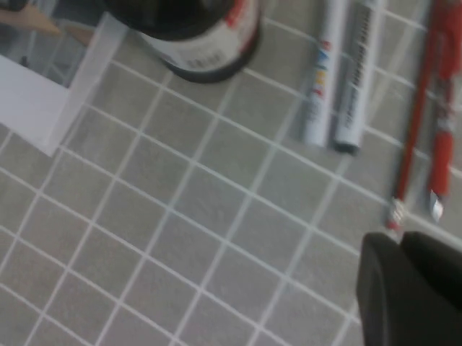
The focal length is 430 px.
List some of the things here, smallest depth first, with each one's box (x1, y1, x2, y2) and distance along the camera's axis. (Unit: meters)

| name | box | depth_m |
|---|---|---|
| dark glass bottle | [103, 0, 259, 83] | 0.253 |
| red pen | [428, 1, 462, 221] | 0.294 |
| white marker | [335, 0, 382, 154] | 0.295 |
| white marker | [304, 0, 349, 146] | 0.299 |

